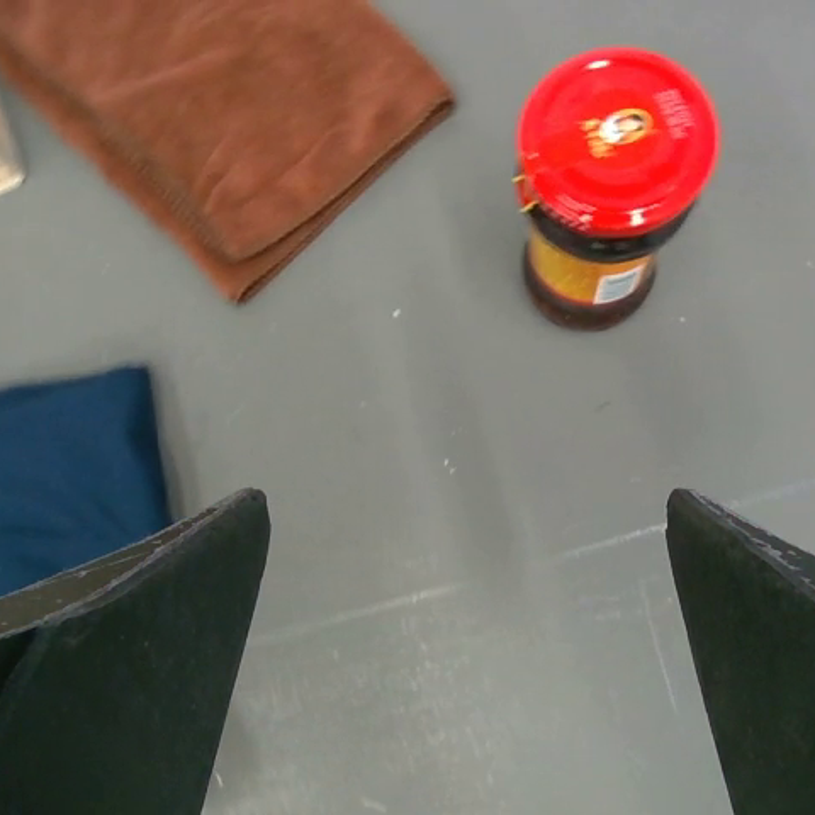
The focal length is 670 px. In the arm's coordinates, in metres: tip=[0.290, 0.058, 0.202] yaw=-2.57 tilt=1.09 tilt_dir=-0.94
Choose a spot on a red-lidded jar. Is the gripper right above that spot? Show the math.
Red-lidded jar: at (617, 128)
Going straight down, the gripper lands at: (509, 532)
Gap right in the image ≈ 0.041 m
Gap up in the image ≈ 0.126 m
Image right, in the arm's axes = (cos(yaw), sin(yaw)) = (cos(-2.57), sin(-2.57)) = (-0.841, -0.541)
Image up, in the arm's axes = (-sin(yaw), cos(yaw)) = (0.541, -0.841)
Move = gap right × image right + gap up × image up = 0.041 × (-0.841, -0.541) + 0.126 × (0.541, -0.841) = (0.034, -0.128) m
Goal = tip + move = (0.290, 0.058) + (0.034, -0.128) = (0.324, -0.070) m
Length of the move = √(0.034² + (-0.128)²) = 0.132 m
Lined up (within 0.02 m)? 0.132 ≥ 0.02, so no
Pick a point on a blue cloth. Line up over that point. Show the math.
Blue cloth: at (51, 467)
Going straight down, the gripper lands at: (509, 532)
Gap right in the image ≈ -0.228 m
Gap up in the image ≈ 0.029 m
Image right, in the arm's axes = (cos(yaw), sin(yaw)) = (cos(-2.57), sin(-2.57)) = (-0.841, -0.541)
Image up, in the arm's axes = (-sin(yaw), cos(yaw)) = (0.541, -0.841)
Move = gap right × image right + gap up × image up = -0.228 × (-0.841, -0.541) + 0.029 × (0.541, -0.841) = (0.207, 0.099) m
Goal = tip + move = (0.290, 0.058) + (0.207, 0.099) = (0.497, 0.157) m
Length of the move = √(0.207² + 0.099²) = 0.229 m
Lined up already (within 0.02 m)? 0.229 ≥ 0.02, so no
